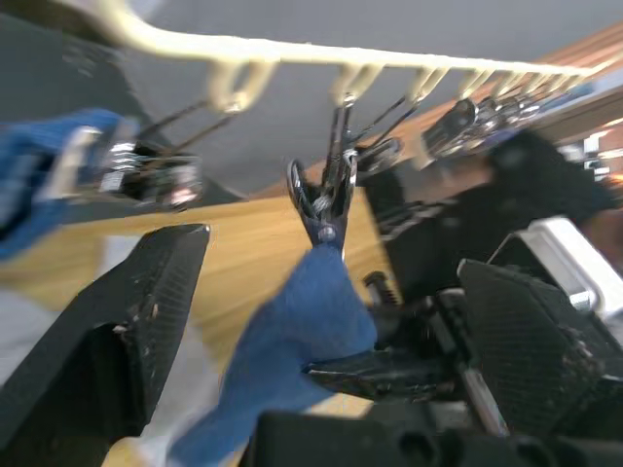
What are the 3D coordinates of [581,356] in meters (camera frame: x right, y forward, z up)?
(0.047, 0.066, -0.022)

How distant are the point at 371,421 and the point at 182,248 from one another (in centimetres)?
5.3

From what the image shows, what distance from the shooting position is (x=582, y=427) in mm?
64

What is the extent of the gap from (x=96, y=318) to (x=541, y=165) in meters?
0.98

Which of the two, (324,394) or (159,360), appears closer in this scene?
(159,360)

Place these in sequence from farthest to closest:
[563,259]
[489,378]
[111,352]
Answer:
1. [563,259]
2. [489,378]
3. [111,352]

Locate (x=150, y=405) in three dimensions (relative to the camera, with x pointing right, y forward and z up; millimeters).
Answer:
(-30, 70, -32)

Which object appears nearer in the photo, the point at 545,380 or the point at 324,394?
the point at 545,380

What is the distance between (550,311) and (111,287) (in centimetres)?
8.2

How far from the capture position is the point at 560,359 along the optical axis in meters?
0.07

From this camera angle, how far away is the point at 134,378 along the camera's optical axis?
65mm

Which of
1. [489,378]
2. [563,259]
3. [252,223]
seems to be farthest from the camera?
[252,223]

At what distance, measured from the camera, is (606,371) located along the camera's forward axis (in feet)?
0.20

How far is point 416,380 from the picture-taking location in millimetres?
159

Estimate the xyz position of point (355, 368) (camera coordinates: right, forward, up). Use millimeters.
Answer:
(19, 161, -57)

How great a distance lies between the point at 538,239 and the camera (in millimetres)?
167

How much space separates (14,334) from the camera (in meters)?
0.23

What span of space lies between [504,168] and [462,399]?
2.785ft

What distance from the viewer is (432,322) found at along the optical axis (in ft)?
0.56

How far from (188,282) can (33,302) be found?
227 millimetres

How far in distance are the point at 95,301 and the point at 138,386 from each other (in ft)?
0.05

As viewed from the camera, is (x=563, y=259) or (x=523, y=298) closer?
(x=523, y=298)

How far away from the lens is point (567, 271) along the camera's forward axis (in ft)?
0.52
